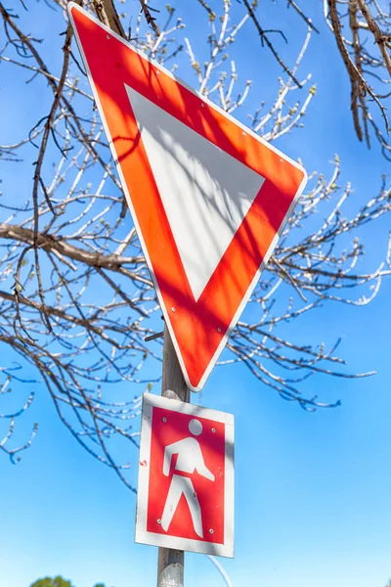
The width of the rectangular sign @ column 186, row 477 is twenty-six centimetres.
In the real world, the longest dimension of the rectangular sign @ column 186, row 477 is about forty-one centimetres.
